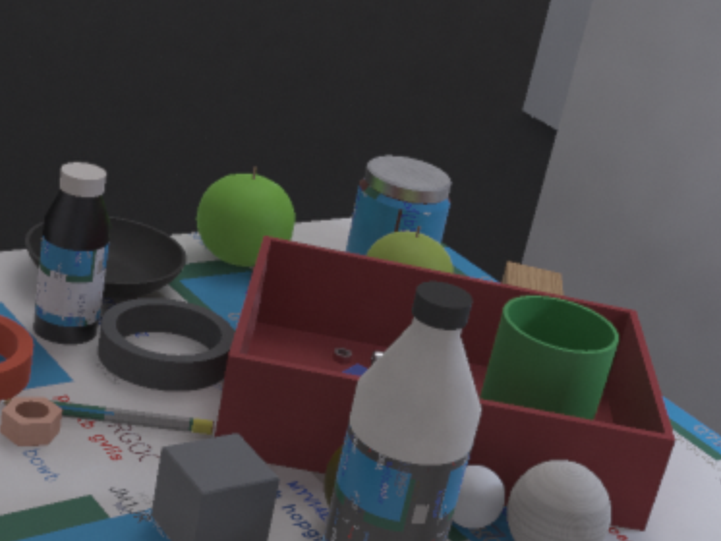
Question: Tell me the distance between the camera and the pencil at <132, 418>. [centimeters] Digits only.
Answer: 91.9

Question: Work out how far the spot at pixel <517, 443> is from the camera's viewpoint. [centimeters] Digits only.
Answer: 89.7

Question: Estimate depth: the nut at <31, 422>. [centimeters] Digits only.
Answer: 87.5

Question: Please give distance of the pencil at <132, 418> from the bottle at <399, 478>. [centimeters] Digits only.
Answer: 26.6

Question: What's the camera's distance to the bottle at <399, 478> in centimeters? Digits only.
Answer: 71.6

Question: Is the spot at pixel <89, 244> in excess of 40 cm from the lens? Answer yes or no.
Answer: yes

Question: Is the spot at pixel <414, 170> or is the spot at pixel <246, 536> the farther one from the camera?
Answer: spot at pixel <414, 170>

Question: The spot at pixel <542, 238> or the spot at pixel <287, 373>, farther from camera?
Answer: spot at pixel <542, 238>

